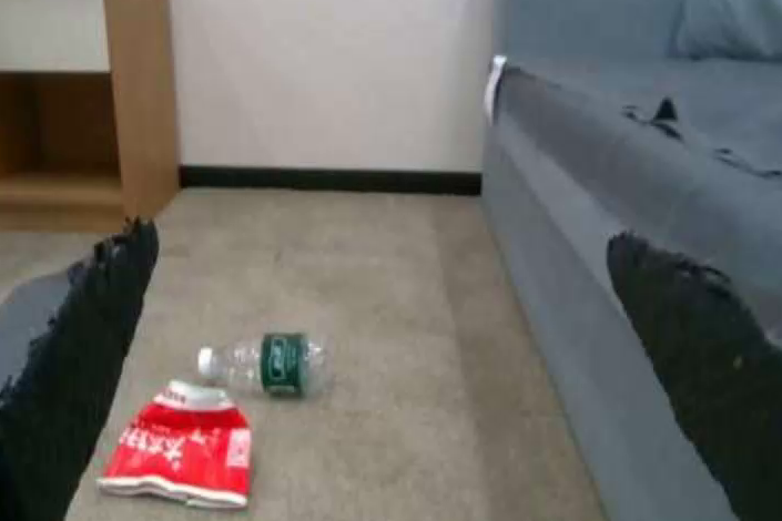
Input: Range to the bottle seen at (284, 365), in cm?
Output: 72.7cm.
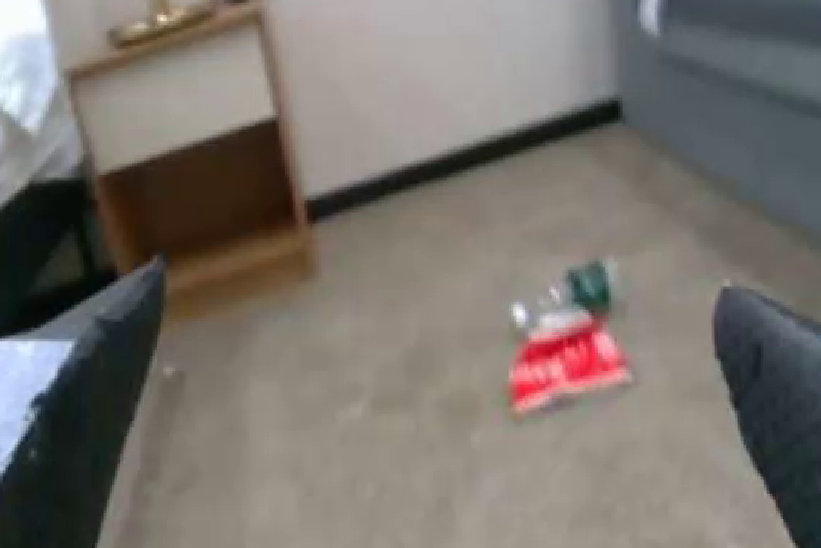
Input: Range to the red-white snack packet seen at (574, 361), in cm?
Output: 106.9cm.
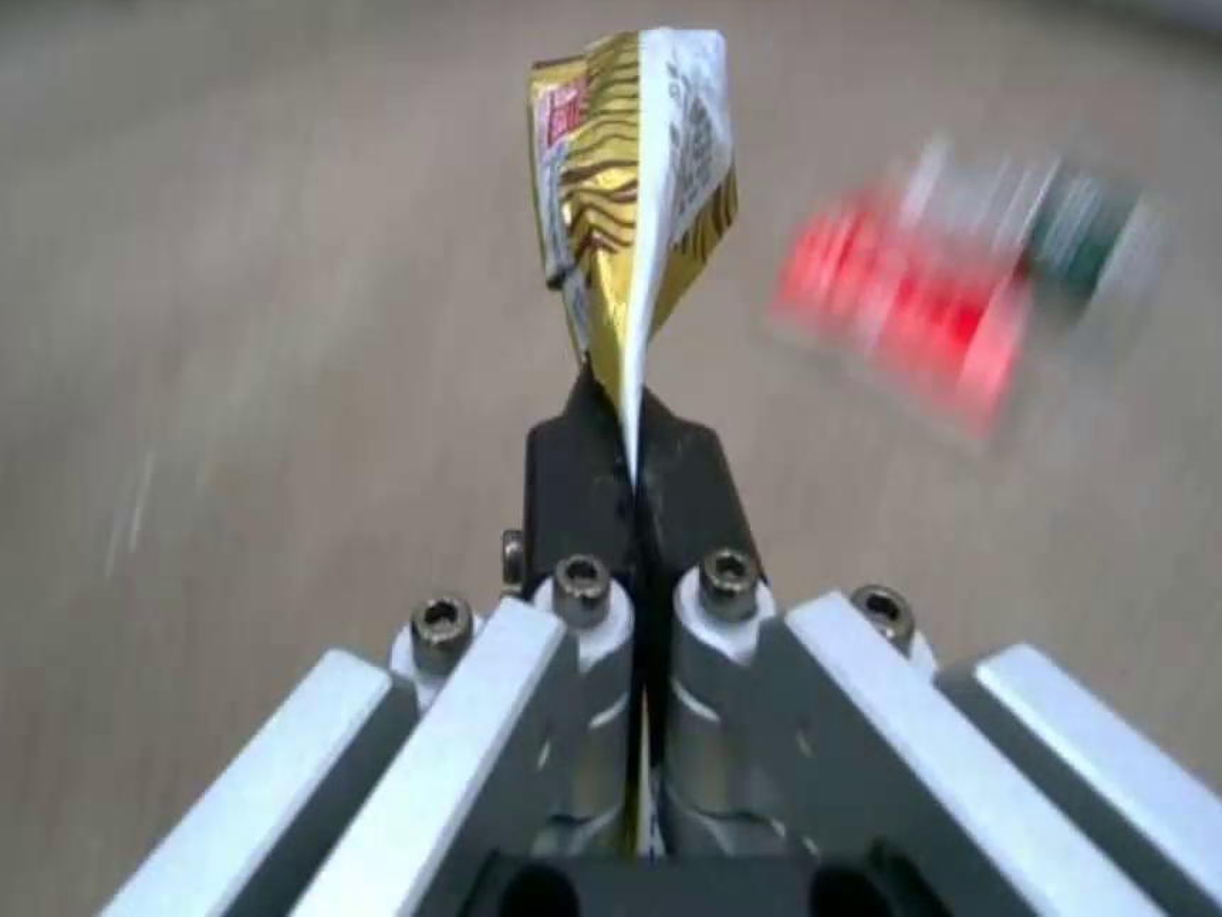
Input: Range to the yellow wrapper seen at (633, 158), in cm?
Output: 13.1cm.
